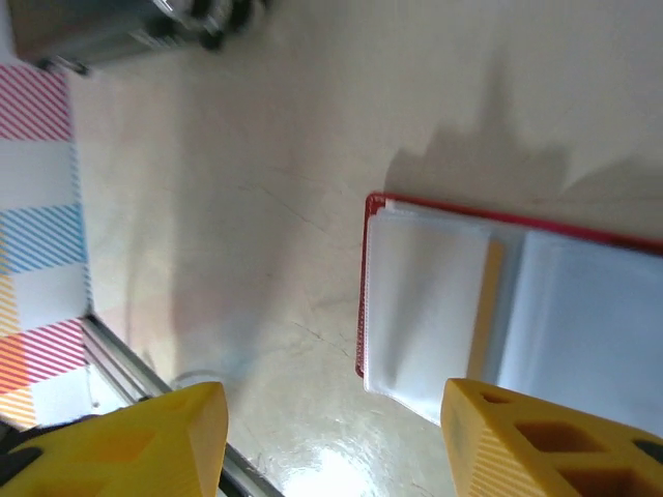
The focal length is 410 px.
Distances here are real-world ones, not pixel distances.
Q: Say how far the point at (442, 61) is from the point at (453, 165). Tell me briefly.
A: 1.7 inches or so.
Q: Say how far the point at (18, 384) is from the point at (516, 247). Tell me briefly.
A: 27.4 inches or so.
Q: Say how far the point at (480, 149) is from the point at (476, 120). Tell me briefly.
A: 0.5 inches or so.
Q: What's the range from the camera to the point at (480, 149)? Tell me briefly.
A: About 6.5 inches.
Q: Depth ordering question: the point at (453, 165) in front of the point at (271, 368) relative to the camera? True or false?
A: true
